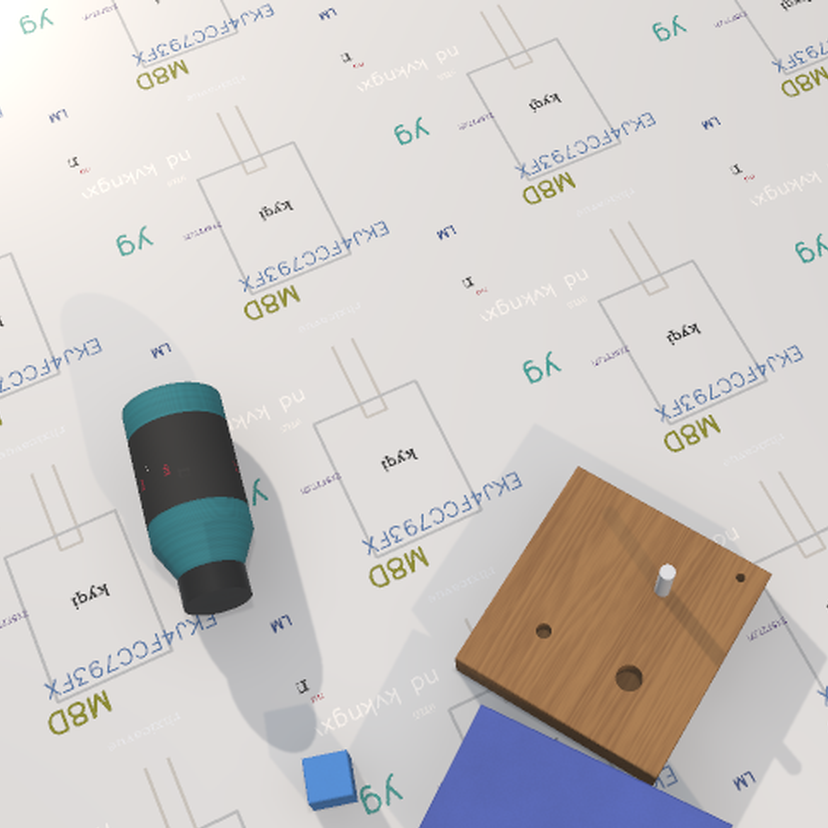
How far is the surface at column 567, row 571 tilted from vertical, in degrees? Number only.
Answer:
90
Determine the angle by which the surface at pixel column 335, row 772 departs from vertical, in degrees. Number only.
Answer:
90
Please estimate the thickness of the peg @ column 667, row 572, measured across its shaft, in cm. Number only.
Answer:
0.7
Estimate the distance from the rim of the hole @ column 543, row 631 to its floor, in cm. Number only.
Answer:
0.9
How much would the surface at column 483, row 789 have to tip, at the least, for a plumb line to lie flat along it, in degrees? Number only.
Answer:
90
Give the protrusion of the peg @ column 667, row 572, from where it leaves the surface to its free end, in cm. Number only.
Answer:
2.4
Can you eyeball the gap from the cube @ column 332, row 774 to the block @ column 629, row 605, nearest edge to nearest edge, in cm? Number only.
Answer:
5.9
